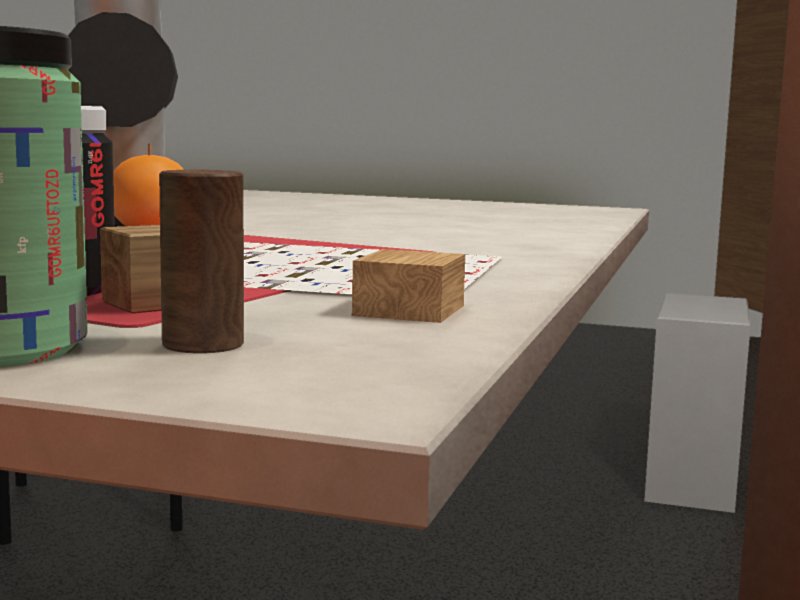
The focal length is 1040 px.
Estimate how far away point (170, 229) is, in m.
0.453
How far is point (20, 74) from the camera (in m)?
0.409
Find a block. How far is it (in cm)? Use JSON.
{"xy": [408, 285], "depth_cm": 54.4}
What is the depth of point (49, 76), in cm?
42.0
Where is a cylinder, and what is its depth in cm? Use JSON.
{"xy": [202, 260], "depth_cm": 45.2}
